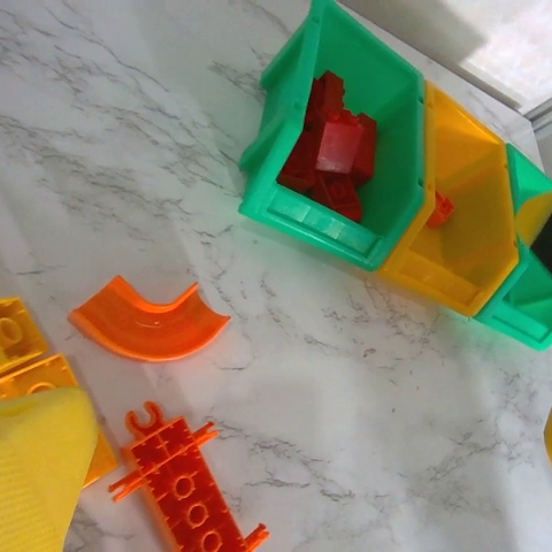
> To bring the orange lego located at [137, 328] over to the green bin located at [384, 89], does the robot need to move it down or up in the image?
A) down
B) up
B
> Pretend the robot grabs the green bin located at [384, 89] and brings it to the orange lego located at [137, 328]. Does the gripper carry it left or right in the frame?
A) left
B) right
A
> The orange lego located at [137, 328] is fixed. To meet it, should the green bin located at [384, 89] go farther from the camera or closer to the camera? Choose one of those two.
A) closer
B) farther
A
